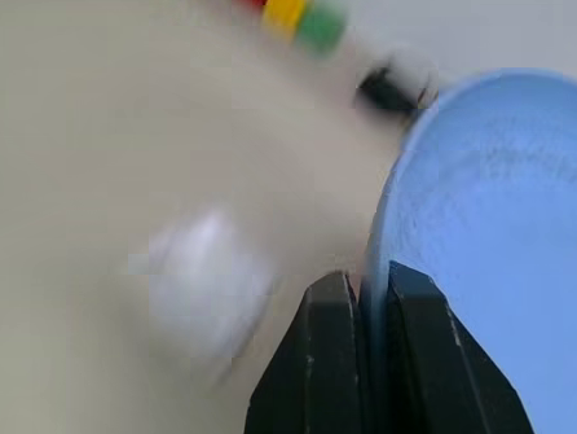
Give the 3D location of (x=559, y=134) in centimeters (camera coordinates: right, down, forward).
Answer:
(9.3, -2.8, 17.4)

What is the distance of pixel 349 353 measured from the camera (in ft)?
0.221

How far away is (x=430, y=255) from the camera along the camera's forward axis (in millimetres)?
130

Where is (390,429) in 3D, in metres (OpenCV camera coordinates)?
(0.014, 0.029, 0.068)

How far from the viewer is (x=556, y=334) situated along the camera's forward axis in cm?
14.4

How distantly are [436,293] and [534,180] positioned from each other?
4.26 inches

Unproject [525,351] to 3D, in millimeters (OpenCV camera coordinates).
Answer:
(64, 36, 133)

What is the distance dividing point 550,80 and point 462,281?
84mm

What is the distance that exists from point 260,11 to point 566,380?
1.797ft

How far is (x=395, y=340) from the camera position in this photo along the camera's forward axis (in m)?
0.073

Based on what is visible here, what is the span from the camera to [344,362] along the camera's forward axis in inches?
2.60

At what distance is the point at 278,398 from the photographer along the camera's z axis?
0.212 ft

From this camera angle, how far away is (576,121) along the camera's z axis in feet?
0.579

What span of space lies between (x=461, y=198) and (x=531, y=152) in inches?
1.56

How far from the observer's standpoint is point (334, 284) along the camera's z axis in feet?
0.275

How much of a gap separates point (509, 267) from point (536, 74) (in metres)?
0.069

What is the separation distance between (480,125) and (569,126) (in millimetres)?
42

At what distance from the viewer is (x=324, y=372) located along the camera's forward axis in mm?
65
